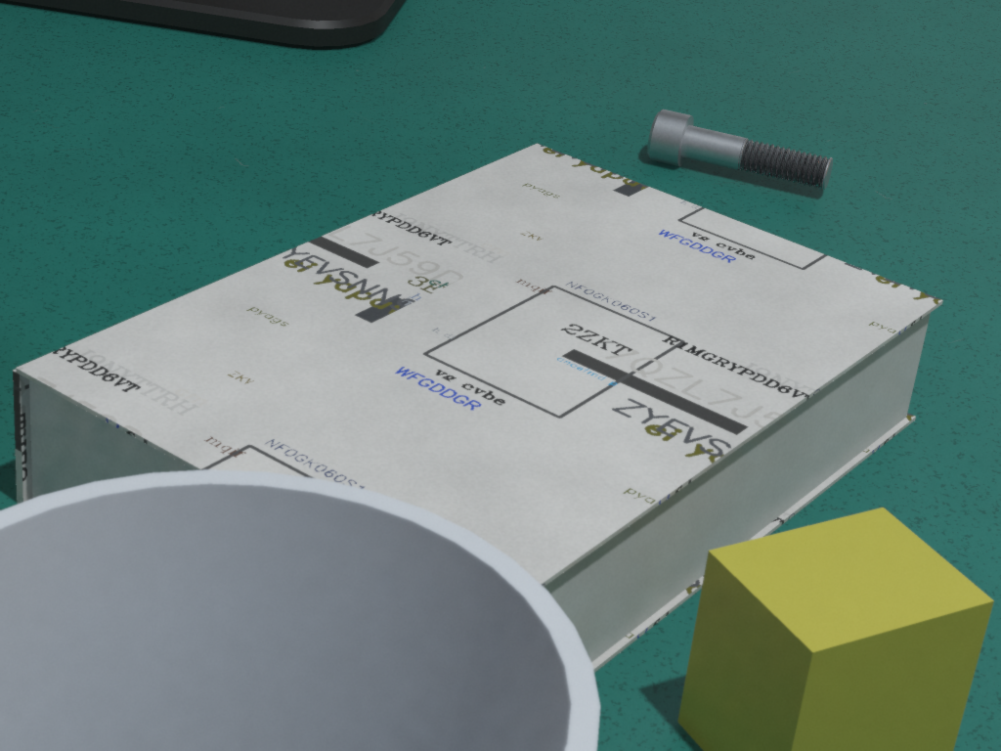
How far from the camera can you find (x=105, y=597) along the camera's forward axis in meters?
0.230

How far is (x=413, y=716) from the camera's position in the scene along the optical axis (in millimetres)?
234

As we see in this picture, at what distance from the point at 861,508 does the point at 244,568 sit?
0.729 ft

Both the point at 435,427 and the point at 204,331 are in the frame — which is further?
the point at 204,331

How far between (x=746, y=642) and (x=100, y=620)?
0.136 meters

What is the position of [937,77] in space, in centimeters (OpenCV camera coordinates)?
(15.1, -10.3, 67.2)

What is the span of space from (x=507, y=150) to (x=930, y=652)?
284 millimetres

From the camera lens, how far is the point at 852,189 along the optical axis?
1.904 feet

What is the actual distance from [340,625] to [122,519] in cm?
2.9

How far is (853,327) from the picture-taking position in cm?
43.1

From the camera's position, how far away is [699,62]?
0.663 meters

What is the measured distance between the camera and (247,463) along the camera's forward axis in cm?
35.9

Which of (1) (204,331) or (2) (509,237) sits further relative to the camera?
(2) (509,237)

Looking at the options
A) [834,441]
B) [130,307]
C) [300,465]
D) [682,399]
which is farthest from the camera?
[130,307]

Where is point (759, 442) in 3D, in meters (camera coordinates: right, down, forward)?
(0.052, 0.014, 0.394)

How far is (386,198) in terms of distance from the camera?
21.39 inches

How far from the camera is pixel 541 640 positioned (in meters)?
0.212
